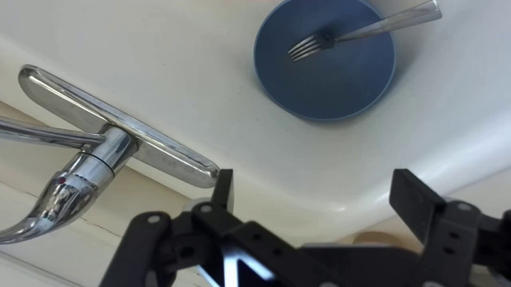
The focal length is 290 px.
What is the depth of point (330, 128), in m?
0.43
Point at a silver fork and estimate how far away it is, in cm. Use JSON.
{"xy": [424, 13], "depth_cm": 27.2}
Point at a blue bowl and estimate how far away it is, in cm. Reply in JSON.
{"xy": [323, 87], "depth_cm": 40.8}
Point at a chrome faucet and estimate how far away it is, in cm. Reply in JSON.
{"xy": [123, 140], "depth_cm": 33.7}
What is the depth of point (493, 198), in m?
0.36
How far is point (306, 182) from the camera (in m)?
0.40
